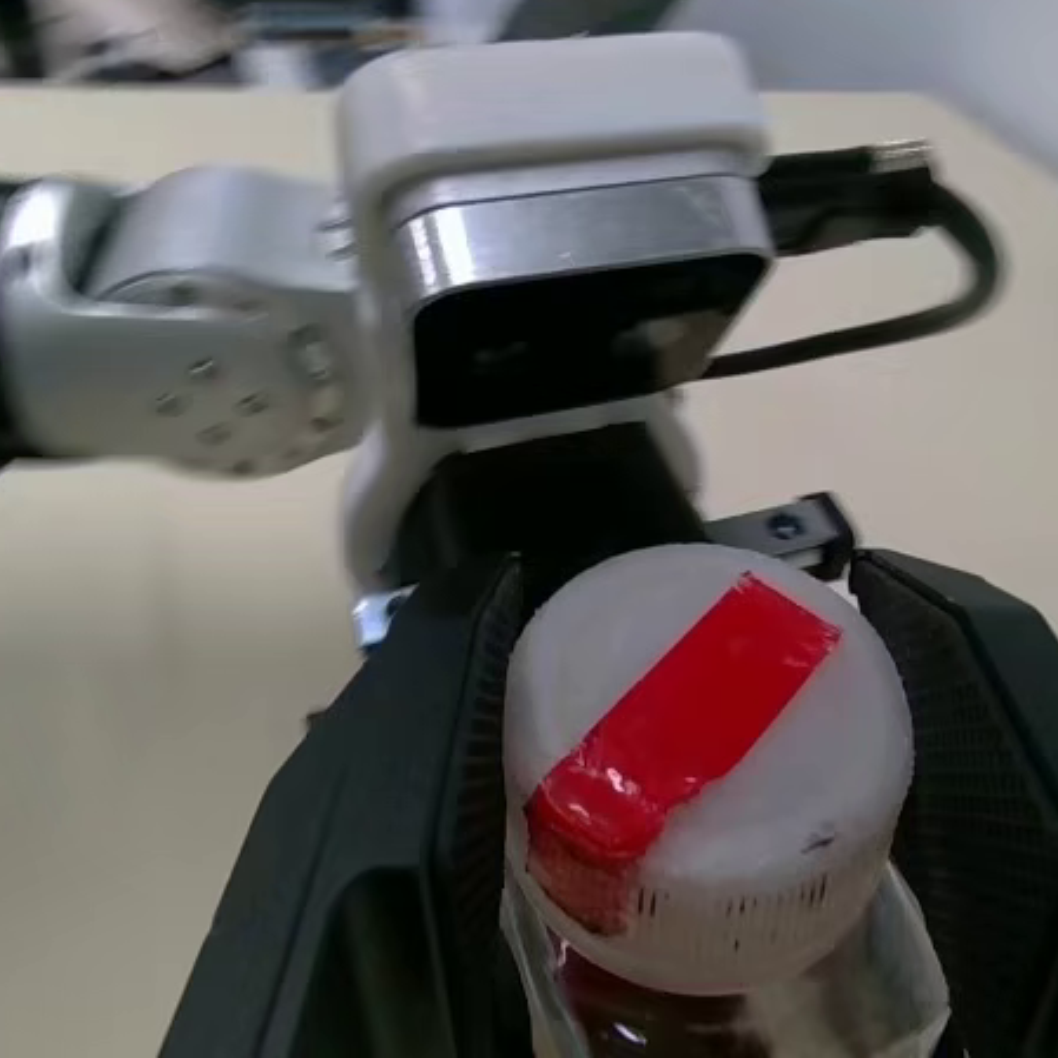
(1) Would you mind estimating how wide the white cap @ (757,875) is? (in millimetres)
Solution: Something like 36 millimetres.
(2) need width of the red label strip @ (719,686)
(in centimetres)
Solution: I'd estimate 1.0 centimetres.
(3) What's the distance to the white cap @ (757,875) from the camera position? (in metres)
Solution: Depth: 0.076 metres.
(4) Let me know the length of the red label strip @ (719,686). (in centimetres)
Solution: It's 3.4 centimetres long.
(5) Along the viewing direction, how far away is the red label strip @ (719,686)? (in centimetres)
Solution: 8.4 centimetres from the camera.
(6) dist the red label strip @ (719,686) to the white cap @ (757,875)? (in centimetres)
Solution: Close to 1.6 centimetres.
